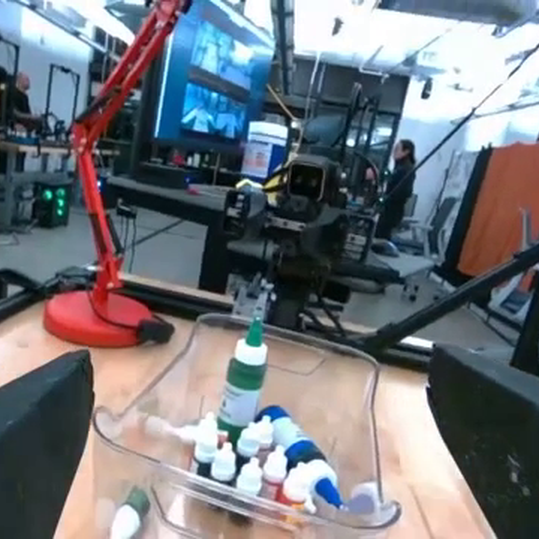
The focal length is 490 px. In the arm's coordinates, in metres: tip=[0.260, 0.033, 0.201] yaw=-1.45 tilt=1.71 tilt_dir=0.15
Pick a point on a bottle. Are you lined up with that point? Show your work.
Bottle: pixel (246, 366)
Spot straight below the gripper: below the picture
Error right in the picture ≈ 0.038 m
Error up in the picture ≈ 0.280 m
Picture right, in the arm's axes = (cos(yaw), sin(yaw)) = (cos(-1.45), sin(-1.45)) = (0.121, -0.993)
Picture up, in the arm's axes = (-sin(yaw), cos(yaw)) = (0.993, 0.121)
Move = error right × picture right + error up × picture up = 0.038 × (0.121, -0.993) + 0.280 × (0.993, 0.121) = (0.283, -0.004) m
Goal = tip + move = (0.260, 0.033) + (0.283, -0.004) = (0.543, 0.029) m
Distance to move = √(0.283² + (-0.004)²) = 0.283 m
Lined up (within 0.02 m)? 0.283 ≥ 0.02, so no
